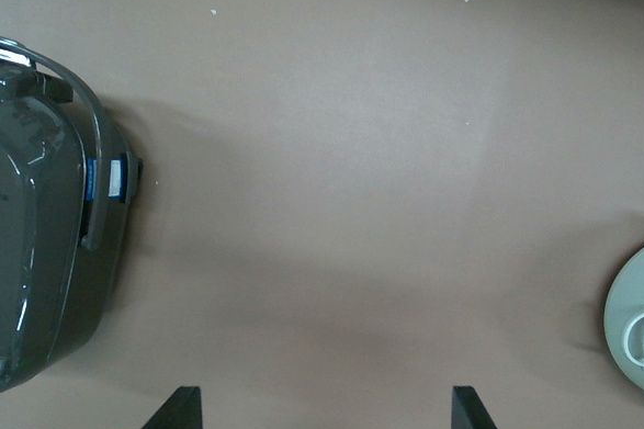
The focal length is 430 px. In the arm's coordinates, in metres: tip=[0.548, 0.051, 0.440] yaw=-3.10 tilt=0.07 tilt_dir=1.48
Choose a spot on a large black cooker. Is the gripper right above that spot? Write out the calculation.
Large black cooker: at (49, 225)
Spot straight below the gripper: (350, 228)
Error right in the picture: about -0.309 m
Error up in the picture: about 0.033 m
Picture right, in the arm's axes = (cos(yaw), sin(yaw)) = (cos(-3.10), sin(-3.10)) = (-0.999, -0.042)
Picture up, in the arm's axes = (-sin(yaw), cos(yaw)) = (0.042, -0.999)
Move = error right * picture right + error up * picture up = -0.309 * (-0.999, -0.042) + 0.033 * (0.042, -0.999) = (0.310, -0.020) m
New position = tip + move = (0.548, 0.051) + (0.310, -0.020) = (0.858, 0.031) m
Distance to move = sqrt(0.310^2 + (-0.020)^2) = 0.311 m
Lined up (within 0.02 m)? 0.311 >= 0.02, so no
